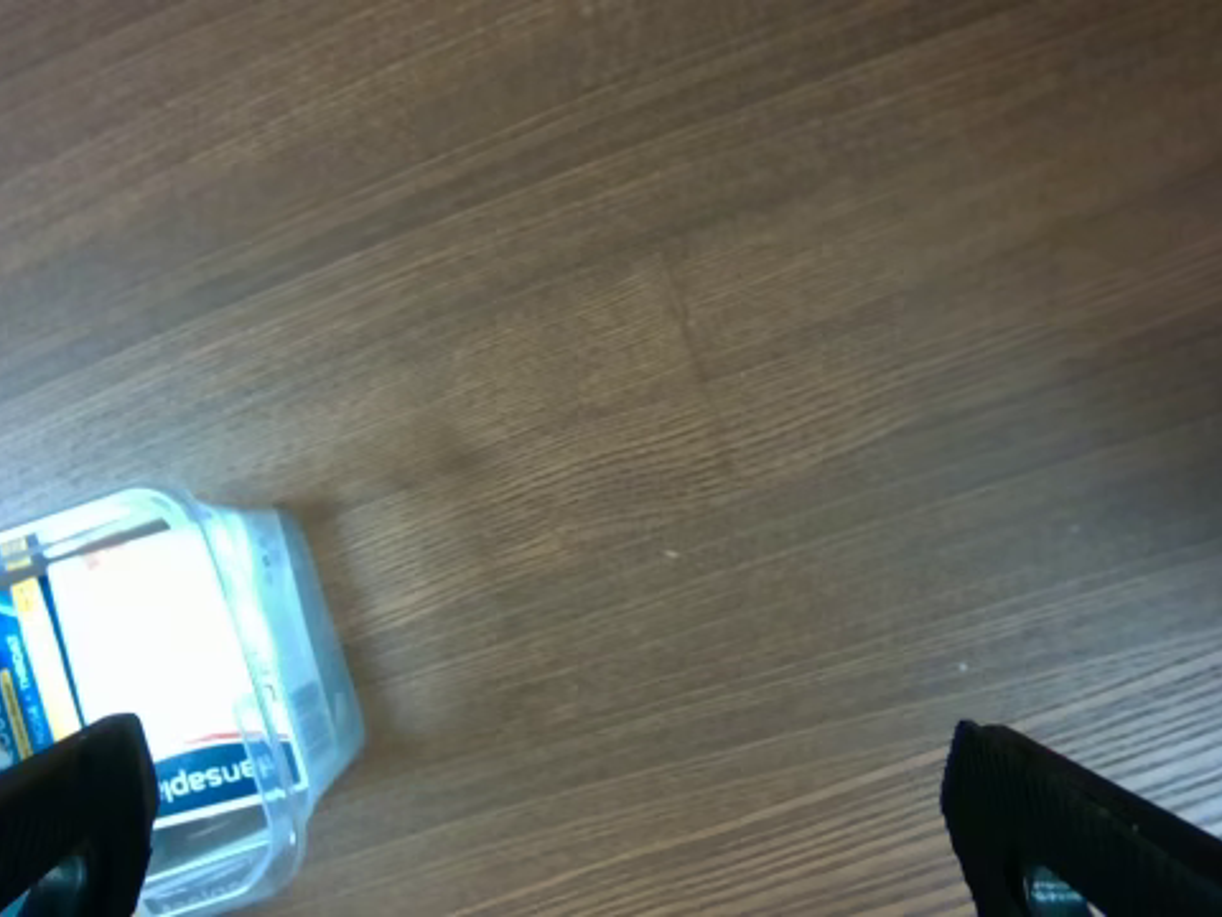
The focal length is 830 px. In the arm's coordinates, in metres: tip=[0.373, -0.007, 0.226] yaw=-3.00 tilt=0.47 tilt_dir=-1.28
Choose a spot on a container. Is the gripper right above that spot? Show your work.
Container: pixel (174, 582)
Going straight down, the gripper lands at: (617, 562)
Gap right in the picture ≈ -0.167 m
Gap up in the picture ≈ -0.007 m
Picture right, in the arm's axes = (cos(yaw), sin(yaw)) = (cos(-3.00), sin(-3.00)) = (-0.990, -0.141)
Picture up, in the arm's axes = (-sin(yaw), cos(yaw)) = (0.141, -0.990)
Move = gap right × picture right + gap up × picture up = -0.167 × (-0.990, -0.141) + (-0.007) × (0.141, -0.990) = (0.164, 0.030) m
New position = tip + move = (0.373, -0.007) + (0.164, 0.030) = (0.537, 0.023) m
Distance to move = √(0.164² + 0.030²) = 0.167 m
Lined up (within 0.02 m)? 0.167 ≥ 0.02, so no
